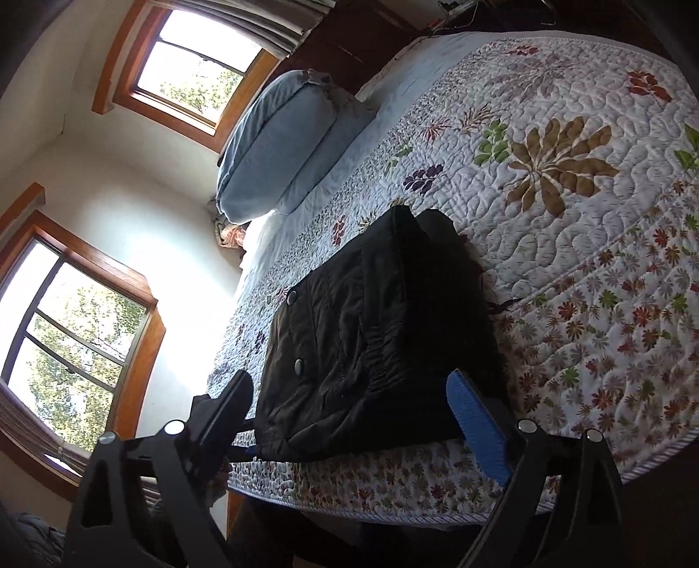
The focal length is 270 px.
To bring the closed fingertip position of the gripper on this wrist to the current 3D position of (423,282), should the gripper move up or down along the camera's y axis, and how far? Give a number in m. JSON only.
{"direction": "up", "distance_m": 0.047}

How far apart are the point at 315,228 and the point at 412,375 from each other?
70.9cm

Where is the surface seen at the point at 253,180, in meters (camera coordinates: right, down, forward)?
(-0.385, -0.472, 0.955)

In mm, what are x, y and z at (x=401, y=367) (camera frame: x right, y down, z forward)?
(30, 40, 148)

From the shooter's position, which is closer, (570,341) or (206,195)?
(570,341)

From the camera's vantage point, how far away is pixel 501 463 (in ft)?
0.20

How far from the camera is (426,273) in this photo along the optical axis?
18.4cm

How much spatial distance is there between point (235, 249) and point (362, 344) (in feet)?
7.62

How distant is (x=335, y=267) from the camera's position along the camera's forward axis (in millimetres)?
248

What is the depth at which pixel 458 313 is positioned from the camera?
173 mm

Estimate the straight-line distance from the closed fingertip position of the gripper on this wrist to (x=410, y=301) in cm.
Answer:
6.4

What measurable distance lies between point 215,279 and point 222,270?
0.385 ft

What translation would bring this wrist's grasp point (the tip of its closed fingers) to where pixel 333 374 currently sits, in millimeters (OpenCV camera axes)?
(-14, 26, 84)

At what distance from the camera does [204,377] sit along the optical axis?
4.980 ft

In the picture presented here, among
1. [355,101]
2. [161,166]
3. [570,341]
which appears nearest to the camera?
[570,341]

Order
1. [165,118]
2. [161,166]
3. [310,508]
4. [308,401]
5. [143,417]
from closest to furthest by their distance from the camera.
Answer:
[308,401], [310,508], [143,417], [165,118], [161,166]

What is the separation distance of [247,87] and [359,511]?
88.95 inches

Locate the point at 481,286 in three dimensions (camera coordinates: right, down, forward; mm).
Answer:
(116, -10, 215)

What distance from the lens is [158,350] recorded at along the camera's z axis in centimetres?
138.1

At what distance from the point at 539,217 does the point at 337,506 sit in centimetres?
36.6

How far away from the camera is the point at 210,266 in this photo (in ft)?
6.46

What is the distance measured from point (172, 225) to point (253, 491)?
2.20 m

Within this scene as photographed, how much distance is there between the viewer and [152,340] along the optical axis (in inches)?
54.26

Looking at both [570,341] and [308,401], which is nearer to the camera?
[570,341]

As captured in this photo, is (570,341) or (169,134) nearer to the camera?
(570,341)

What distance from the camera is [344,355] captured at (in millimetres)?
206

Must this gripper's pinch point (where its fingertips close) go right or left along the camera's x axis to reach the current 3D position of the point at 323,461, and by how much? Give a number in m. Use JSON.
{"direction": "left", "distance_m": 0.033}
